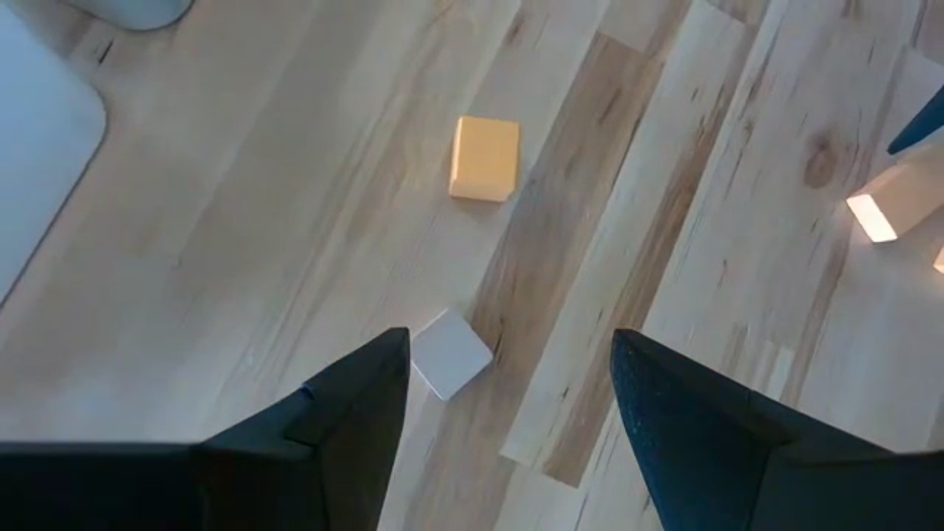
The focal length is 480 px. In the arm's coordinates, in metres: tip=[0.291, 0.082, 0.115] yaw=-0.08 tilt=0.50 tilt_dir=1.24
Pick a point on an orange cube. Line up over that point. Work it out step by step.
Orange cube: pixel (484, 157)
Spot straight below the gripper: (471, 344)
Offset right in the image ≈ 0.006 m
Offset up in the image ≈ 0.083 m
Image right, in the arm's axes = (cos(yaw), sin(yaw)) = (cos(-0.08), sin(-0.08)) = (0.997, -0.080)
Image up, in the arm's axes = (-sin(yaw), cos(yaw)) = (0.080, 0.997)
Move = offset right × image right + offset up × image up = 0.006 × (0.997, -0.080) + 0.083 × (0.080, 0.997) = (0.013, 0.082) m
Goal = tip + move = (0.291, 0.082) + (0.013, 0.082) = (0.304, 0.164) m
Distance to move = √(0.013² + 0.082²) = 0.083 m
Lined up to begin with (within 0.02 m)? 0.083 ≥ 0.02, so no
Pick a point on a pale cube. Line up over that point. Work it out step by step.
Pale cube: pixel (449, 354)
Spot straight below the gripper: (471, 344)
Offset right in the image ≈ -0.009 m
Offset up in the image ≈ -0.005 m
Image right, in the arm's axes = (cos(yaw), sin(yaw)) = (cos(-0.08), sin(-0.08)) = (0.997, -0.080)
Image up, in the arm's axes = (-sin(yaw), cos(yaw)) = (0.080, 0.997)
Move = offset right × image right + offset up × image up = -0.009 × (0.997, -0.080) + (-0.005) × (0.080, 0.997) = (-0.009, -0.004) m
Goal = tip + move = (0.291, 0.082) + (-0.009, -0.004) = (0.282, 0.078) m
Distance to move = √((-0.009)² + (-0.004)²) = 0.010 m
Lined up to begin with (within 0.02 m)? 0.010 < 0.02, so yes
